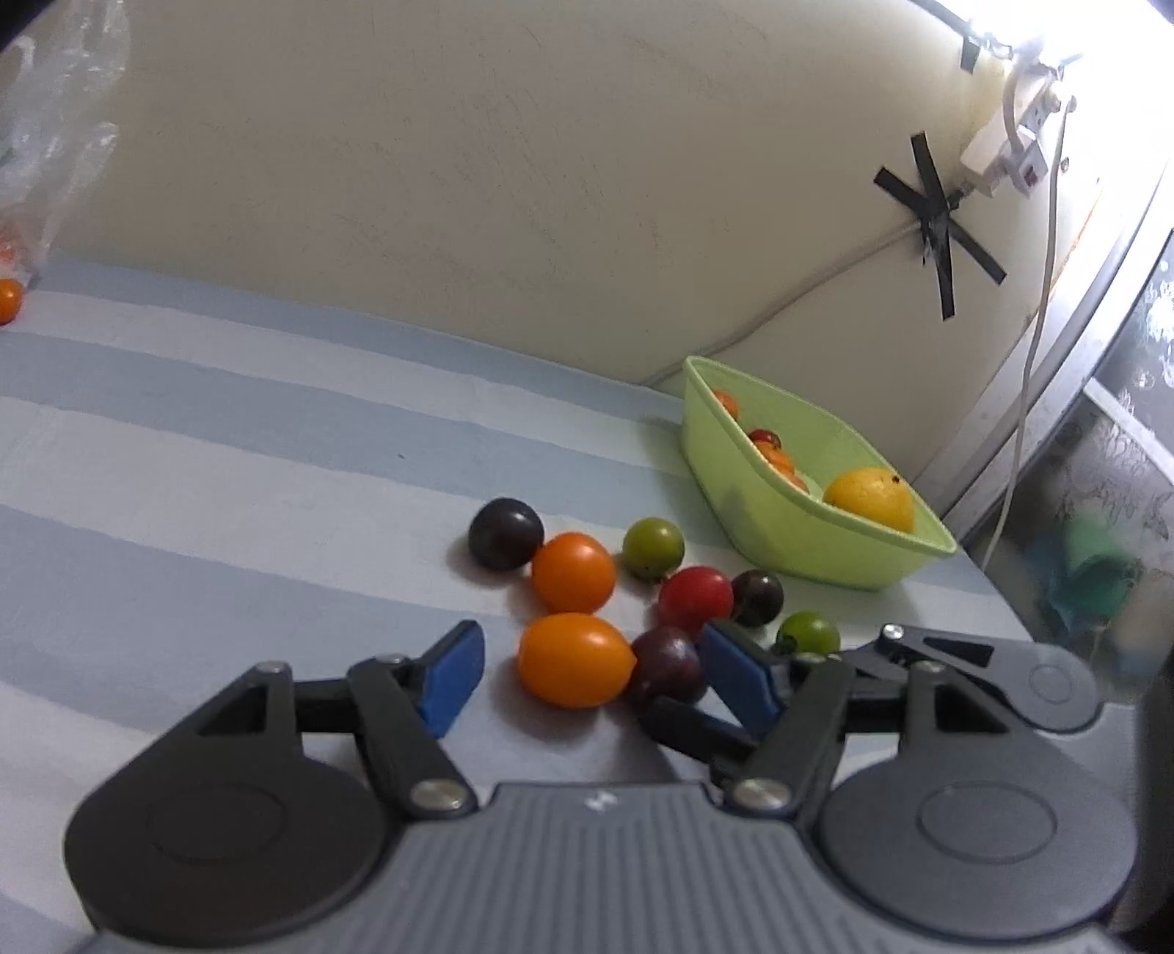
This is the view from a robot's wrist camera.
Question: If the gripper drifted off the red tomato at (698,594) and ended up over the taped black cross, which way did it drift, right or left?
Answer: right

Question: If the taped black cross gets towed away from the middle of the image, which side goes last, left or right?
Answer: left

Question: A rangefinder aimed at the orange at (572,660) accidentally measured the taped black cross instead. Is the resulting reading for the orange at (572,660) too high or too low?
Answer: too high

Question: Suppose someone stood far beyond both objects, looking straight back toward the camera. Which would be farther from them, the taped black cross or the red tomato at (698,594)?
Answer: the red tomato

